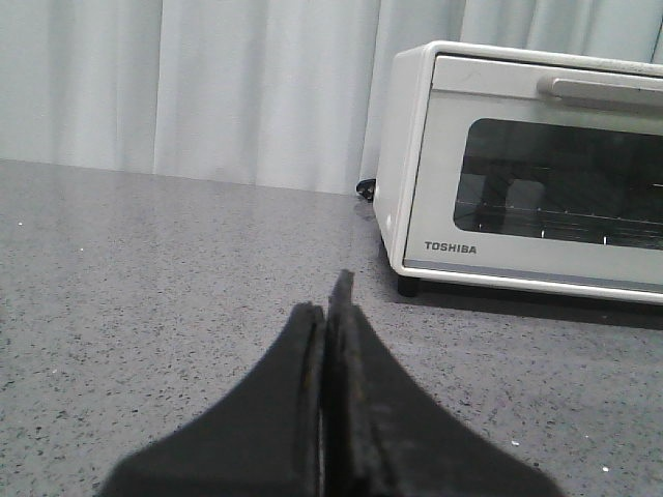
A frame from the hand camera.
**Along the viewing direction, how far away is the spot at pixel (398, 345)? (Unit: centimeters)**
35.7cm

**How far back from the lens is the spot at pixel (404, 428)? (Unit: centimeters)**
7.2cm

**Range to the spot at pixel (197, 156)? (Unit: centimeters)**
77.8cm

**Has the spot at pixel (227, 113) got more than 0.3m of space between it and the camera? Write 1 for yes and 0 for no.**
1

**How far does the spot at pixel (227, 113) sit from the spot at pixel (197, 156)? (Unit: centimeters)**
8.1cm

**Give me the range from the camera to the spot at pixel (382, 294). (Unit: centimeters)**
44.1cm

